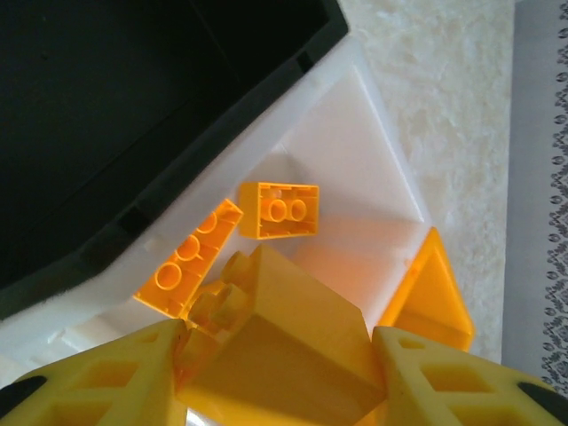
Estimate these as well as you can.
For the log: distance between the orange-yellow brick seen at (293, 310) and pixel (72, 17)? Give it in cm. Roughly 16.0 cm.
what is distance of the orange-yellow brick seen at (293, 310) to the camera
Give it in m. It's roughly 0.079 m from the lens.
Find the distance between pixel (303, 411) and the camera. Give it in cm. The depth is 8.0 cm.
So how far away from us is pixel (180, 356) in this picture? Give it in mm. I'd estimate 78 mm.
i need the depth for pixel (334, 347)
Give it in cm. 7.7 cm or so.
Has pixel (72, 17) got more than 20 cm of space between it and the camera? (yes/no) no
